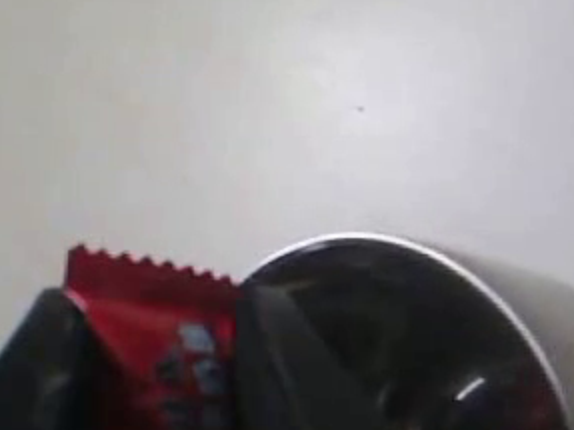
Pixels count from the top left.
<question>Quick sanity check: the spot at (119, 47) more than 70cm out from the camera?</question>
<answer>nope</answer>
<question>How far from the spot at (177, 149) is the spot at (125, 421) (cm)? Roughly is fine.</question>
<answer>19cm</answer>
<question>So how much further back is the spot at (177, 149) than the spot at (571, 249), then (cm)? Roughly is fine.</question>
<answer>7cm</answer>
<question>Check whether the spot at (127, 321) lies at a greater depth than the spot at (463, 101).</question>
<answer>nope</answer>
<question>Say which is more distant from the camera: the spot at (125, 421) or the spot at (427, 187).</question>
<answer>the spot at (427, 187)</answer>
